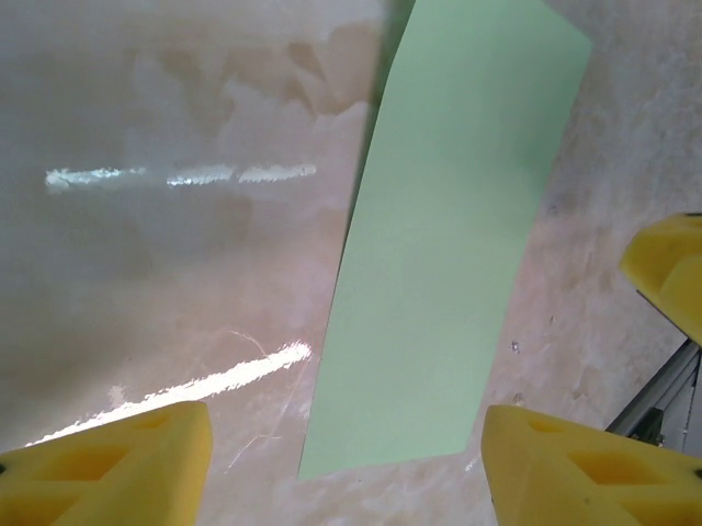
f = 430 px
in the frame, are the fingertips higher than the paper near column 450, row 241 no
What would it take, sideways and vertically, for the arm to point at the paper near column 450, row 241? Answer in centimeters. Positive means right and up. 4.4, 0.0
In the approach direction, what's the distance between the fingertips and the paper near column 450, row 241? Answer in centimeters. 10.3
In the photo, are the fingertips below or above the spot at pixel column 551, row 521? above
